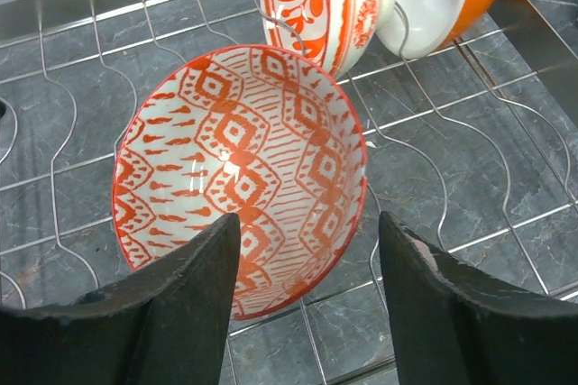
Is the closest approach of the TCP's axis to the red-patterned bowl near (242, 144) within 0.02 m? no
Tell me the along-axis distance from the gripper's tips to the red-patterned bowl near (242, 144). (Unit: metres) 0.049 m ahead.
